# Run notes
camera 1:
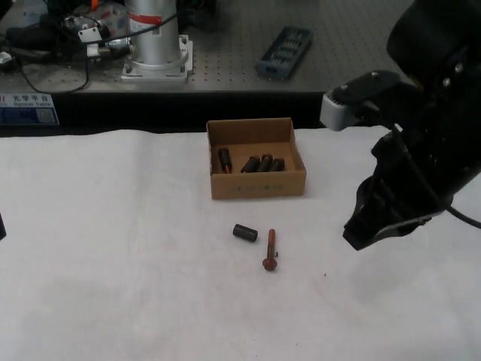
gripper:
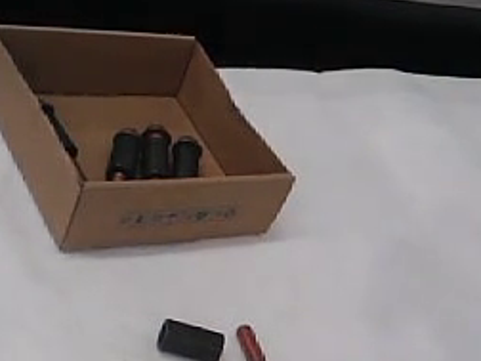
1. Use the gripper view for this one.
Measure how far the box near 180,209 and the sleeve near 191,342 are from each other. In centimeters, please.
8.7 cm
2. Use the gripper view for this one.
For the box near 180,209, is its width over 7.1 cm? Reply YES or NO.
YES
